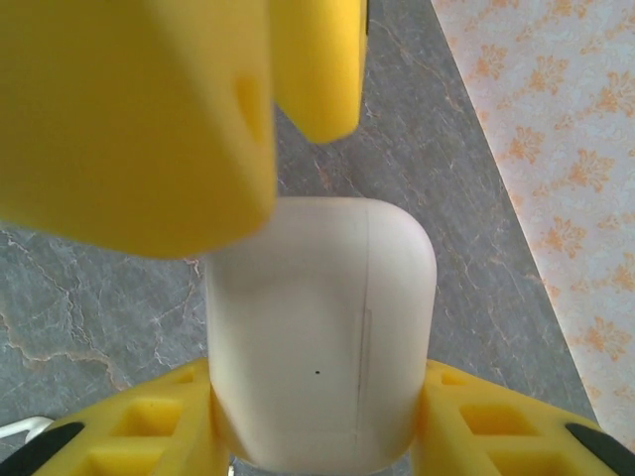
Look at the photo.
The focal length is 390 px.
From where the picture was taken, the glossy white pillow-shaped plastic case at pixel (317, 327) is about 2.7 in away.
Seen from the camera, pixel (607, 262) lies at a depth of 19.5 in.
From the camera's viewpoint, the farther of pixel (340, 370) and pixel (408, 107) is pixel (408, 107).
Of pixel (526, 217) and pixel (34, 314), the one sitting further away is pixel (526, 217).
